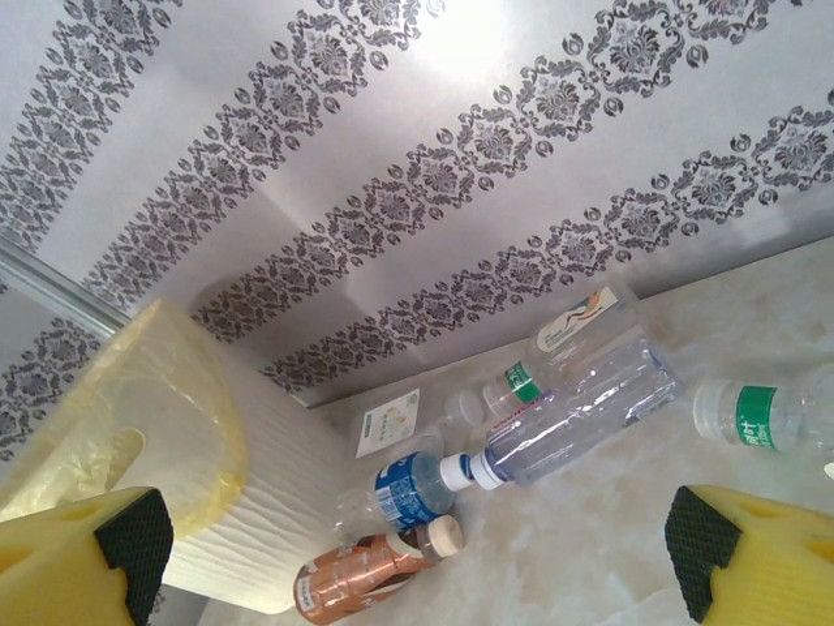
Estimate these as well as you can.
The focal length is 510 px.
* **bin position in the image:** [158, 416]
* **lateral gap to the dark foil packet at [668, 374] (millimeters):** not found
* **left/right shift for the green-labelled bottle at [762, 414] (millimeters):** right by 203
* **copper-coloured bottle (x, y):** [357, 573]
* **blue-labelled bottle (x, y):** [412, 485]
